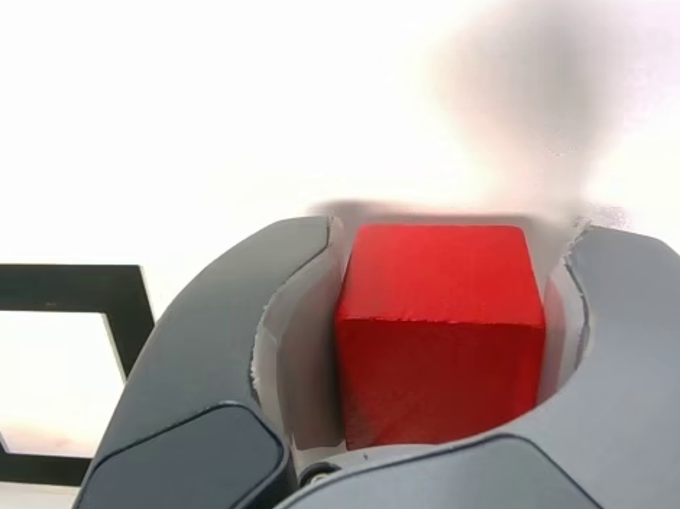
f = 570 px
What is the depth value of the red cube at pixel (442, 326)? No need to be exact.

around 11 cm

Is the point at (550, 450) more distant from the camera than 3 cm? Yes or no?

yes

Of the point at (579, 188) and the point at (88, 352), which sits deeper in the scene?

the point at (88, 352)

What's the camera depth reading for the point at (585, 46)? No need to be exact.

around 13 cm

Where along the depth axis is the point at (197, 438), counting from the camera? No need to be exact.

around 7 cm

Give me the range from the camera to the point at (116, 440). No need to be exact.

around 7 cm

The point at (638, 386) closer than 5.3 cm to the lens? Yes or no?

no

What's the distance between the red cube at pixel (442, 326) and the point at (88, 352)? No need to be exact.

around 13 cm

